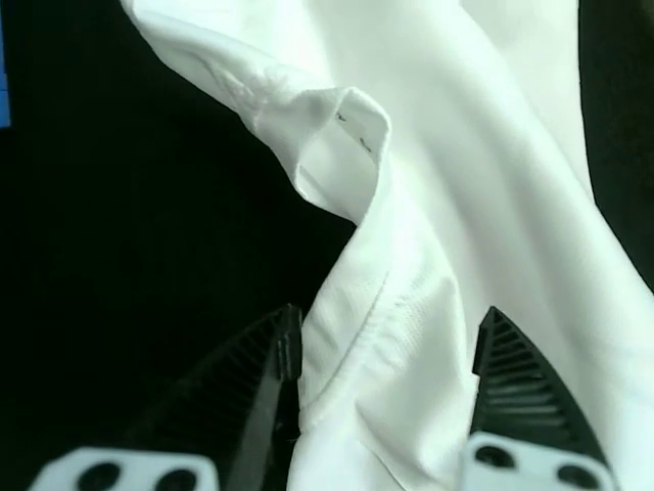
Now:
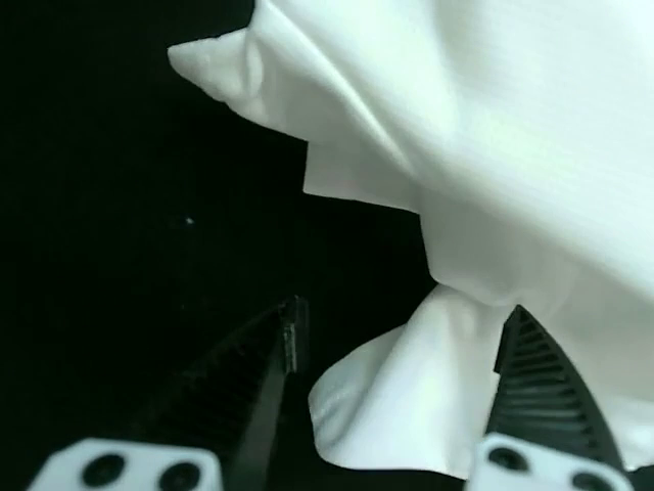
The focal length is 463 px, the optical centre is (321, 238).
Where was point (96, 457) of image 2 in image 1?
on the gripper
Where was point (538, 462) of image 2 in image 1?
on the gripper
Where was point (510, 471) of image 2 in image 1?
on the gripper
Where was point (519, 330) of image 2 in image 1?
on the gripper
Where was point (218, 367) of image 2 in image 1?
on the gripper
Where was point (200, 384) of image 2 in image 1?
on the gripper
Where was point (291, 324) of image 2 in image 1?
on the gripper
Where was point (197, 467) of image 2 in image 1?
on the gripper
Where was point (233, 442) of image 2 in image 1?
on the gripper
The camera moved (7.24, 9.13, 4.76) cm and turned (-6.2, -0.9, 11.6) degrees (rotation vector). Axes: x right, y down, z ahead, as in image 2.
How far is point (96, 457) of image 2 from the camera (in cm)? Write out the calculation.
Match in image 1: it moves with the camera, so can't triangulate
Estimated depth ≈ 7.2 cm
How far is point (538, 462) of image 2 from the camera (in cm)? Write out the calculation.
Match in image 1: it moves with the camera, so can't triangulate
Estimated depth ≈ 7.2 cm
